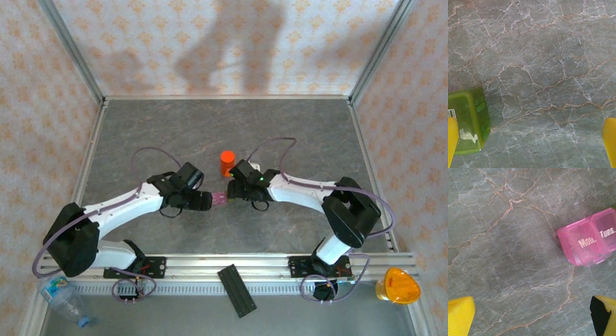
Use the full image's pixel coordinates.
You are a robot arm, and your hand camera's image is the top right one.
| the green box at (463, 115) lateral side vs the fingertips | Left. |
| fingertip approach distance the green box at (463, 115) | 1.3cm. |
